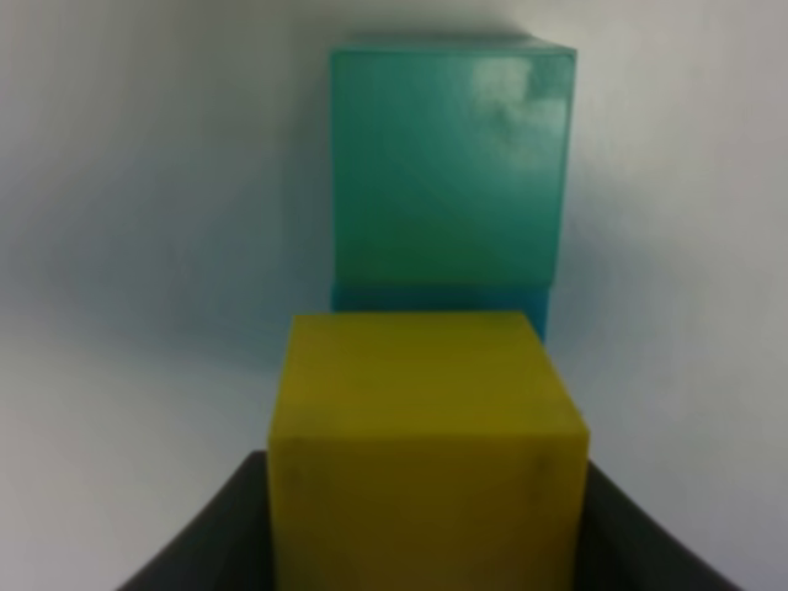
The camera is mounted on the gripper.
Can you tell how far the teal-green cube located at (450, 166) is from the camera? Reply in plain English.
It's about 13.8 centimetres away.
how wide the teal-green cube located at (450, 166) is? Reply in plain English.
I'd estimate 4.3 centimetres.
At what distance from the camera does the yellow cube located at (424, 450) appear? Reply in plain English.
Roughly 10.0 centimetres from the viewpoint.
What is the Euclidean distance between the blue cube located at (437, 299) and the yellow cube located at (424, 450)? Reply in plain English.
5.2 centimetres or so.
